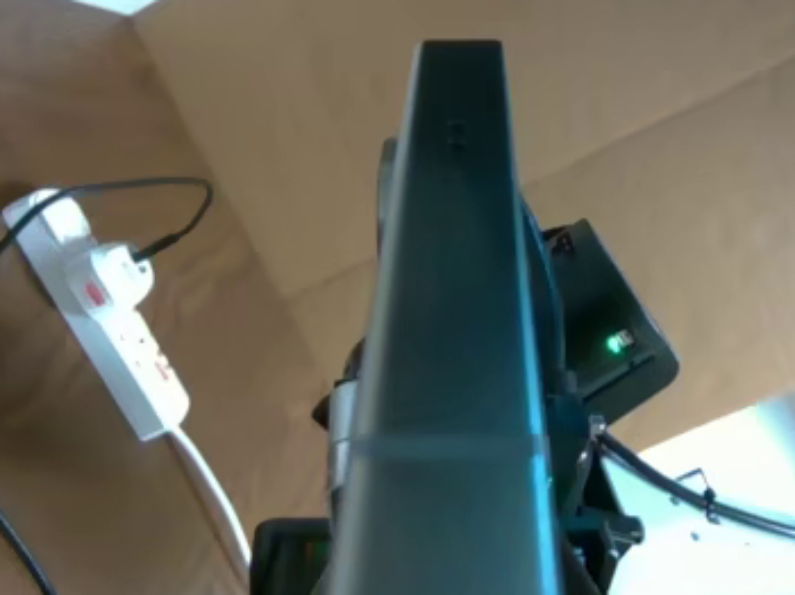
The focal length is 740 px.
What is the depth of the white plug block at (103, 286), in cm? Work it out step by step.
Physical size ≈ 19.0 cm
Edges: (52, 203), (182, 414)
Apparent size = √((182 − 52)² + (414 − 203)²) = 248 px
Depth = focal length × physical size ÷ apparent size = 740 × 19.0 ÷ 248 = 56.7 cm
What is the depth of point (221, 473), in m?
0.66
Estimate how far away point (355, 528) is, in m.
0.07
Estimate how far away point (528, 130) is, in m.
0.92
